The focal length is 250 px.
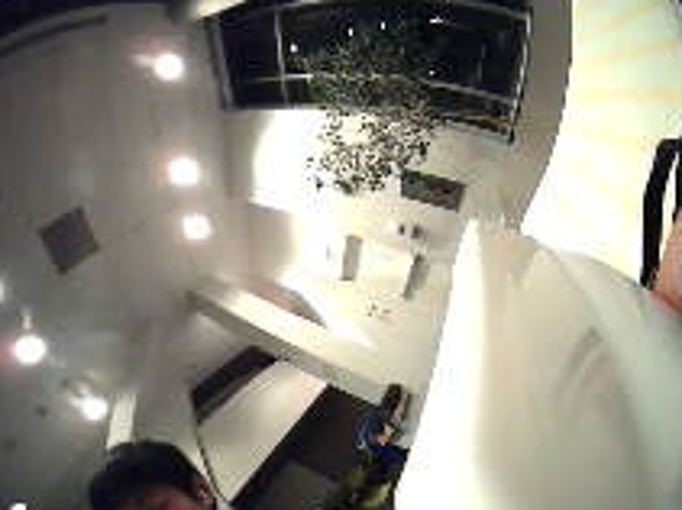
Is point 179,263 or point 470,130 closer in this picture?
point 470,130

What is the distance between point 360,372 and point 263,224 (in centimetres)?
292.3

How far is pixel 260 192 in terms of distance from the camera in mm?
3599

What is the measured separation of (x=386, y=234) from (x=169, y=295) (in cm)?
330.6

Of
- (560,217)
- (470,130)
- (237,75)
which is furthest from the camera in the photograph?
(237,75)

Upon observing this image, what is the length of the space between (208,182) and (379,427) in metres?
4.030

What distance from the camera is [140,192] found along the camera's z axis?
2.565 metres

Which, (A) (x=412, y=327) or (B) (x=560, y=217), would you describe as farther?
(A) (x=412, y=327)

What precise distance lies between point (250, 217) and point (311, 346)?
2599mm

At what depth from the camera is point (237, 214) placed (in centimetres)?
422.8

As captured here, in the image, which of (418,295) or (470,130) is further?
(418,295)

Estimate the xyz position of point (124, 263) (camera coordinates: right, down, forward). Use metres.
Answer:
(-2.776, 0.055, 2.564)

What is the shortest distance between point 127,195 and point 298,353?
9.690ft

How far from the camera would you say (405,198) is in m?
2.802

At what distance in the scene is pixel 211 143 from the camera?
3.299 metres

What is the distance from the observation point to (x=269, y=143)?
3.174m

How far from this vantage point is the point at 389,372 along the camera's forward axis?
106.51 inches

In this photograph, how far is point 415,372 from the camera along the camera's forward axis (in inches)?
105.85

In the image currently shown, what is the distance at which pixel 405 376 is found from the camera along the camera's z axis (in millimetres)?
2661

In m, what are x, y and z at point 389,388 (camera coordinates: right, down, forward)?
(0.525, 1.450, 2.446)

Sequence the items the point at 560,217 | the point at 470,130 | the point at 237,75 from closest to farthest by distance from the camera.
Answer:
1. the point at 560,217
2. the point at 470,130
3. the point at 237,75

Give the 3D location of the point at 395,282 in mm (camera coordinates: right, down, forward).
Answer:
(809, 398, 3605)

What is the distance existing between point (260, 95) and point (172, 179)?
1.721m
